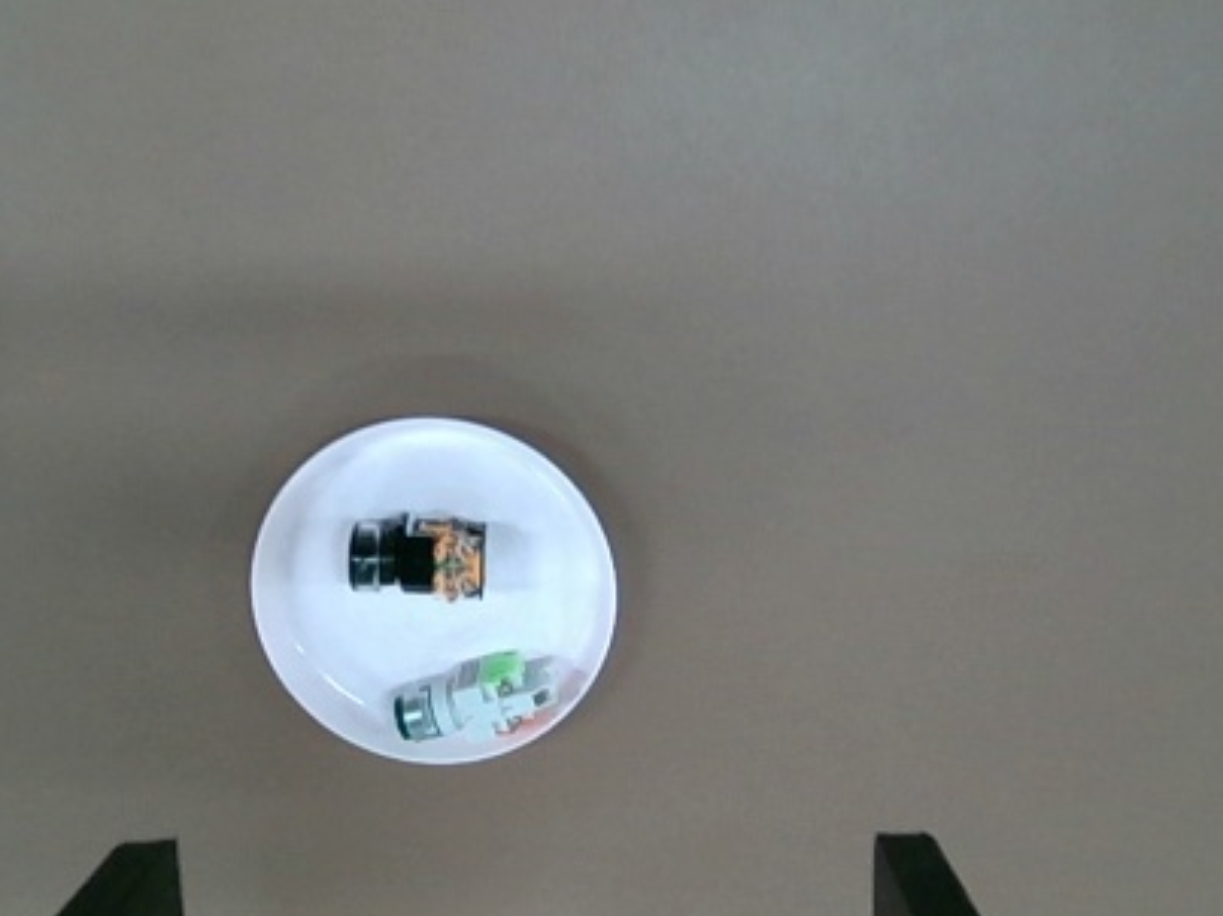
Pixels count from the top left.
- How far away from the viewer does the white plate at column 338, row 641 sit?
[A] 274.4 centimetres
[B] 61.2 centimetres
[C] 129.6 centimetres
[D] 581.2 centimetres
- [B] 61.2 centimetres
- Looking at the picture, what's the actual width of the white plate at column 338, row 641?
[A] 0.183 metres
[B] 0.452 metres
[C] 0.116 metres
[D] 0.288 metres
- [A] 0.183 metres
